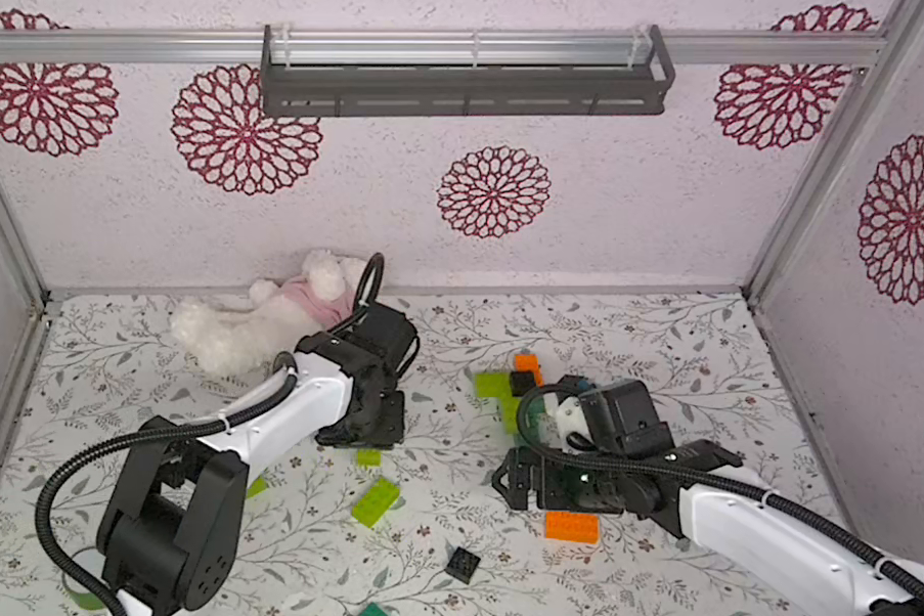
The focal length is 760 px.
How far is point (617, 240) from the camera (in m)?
1.217
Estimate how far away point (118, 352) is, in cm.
115.8
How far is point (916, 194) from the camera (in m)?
0.935
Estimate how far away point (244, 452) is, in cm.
58.3
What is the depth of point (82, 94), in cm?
101.3
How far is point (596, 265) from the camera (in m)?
1.261
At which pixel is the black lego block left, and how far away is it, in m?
(463, 565), 0.922 m
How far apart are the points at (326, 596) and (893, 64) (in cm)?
96.1
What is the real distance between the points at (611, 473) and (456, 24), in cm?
58.2
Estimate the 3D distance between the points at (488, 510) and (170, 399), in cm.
47.8
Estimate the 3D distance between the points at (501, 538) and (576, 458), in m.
0.218
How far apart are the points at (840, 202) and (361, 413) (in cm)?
78.0
